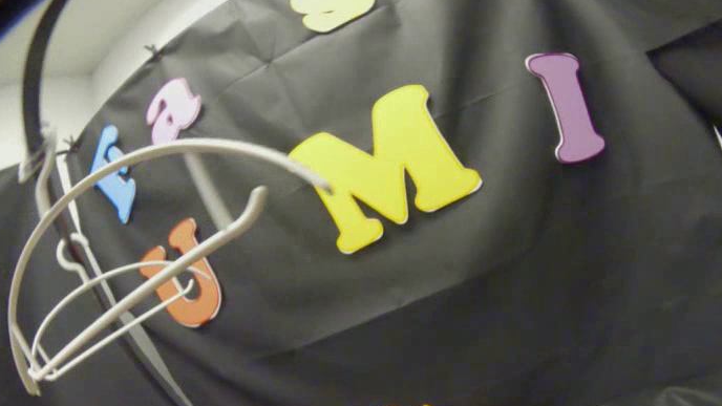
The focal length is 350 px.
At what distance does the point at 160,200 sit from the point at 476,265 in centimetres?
85.4

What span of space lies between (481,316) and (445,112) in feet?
1.67

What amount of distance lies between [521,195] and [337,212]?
38.2 cm

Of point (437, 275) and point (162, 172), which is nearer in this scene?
point (437, 275)

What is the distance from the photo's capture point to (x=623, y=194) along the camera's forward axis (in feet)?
1.92

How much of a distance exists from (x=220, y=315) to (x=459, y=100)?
2.689 feet

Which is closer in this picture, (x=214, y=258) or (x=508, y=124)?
(x=508, y=124)

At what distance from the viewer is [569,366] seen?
2.136ft

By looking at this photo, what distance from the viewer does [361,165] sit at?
0.70m

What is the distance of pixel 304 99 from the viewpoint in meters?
0.75

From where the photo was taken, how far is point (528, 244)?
0.64 metres

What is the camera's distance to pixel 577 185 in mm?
613

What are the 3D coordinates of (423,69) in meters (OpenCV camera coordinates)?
(0.123, -0.342, 0.686)

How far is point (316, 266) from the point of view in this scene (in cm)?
73.2

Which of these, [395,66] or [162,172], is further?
[162,172]

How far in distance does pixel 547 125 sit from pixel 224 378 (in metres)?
1.10

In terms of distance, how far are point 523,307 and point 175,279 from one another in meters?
0.91

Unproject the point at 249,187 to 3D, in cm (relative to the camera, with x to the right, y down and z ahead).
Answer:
(-26.3, -5.2, 76.9)

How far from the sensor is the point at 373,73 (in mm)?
714

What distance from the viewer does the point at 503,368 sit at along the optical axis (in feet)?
2.20

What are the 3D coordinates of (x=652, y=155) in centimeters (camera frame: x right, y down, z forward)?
(63.3, -17.4, 54.6)
